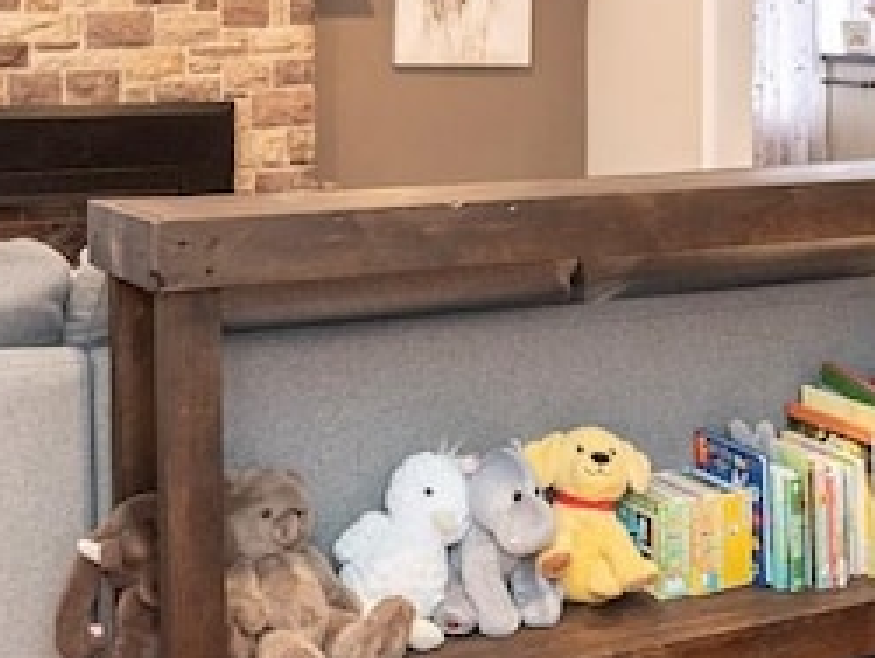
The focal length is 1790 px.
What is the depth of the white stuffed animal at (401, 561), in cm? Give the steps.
Edge pixels: (452, 448), (412, 649)
Physical size ≈ 27.8 cm
Size in pixels = √((452 - 412)² + (649 - 448)²) = 205 px
Depth = focal length · physical size / size in pixels = 1790 · 27.8 / 205 = 242.7 cm
